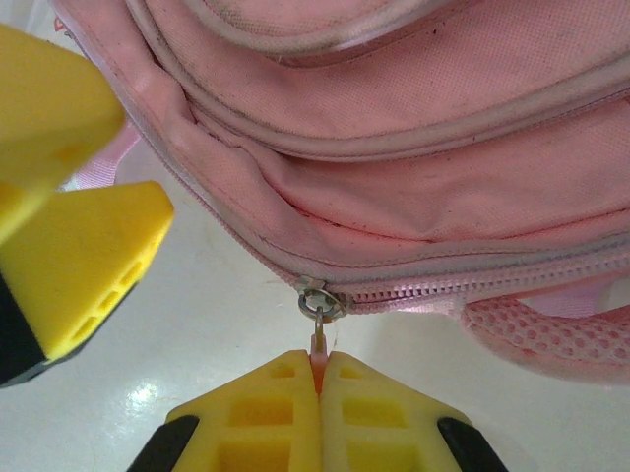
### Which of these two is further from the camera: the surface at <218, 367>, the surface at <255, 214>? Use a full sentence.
Between the surface at <218, 367> and the surface at <255, 214>, the greater distance from the camera belongs to the surface at <218, 367>.

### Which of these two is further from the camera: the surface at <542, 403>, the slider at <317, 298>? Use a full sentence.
Between the surface at <542, 403> and the slider at <317, 298>, the greater distance from the camera belongs to the surface at <542, 403>.

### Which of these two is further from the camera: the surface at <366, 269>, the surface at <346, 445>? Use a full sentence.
Between the surface at <366, 269> and the surface at <346, 445>, the greater distance from the camera belongs to the surface at <366, 269>.

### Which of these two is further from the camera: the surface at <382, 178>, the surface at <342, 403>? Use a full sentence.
Between the surface at <382, 178> and the surface at <342, 403>, the greater distance from the camera belongs to the surface at <382, 178>.

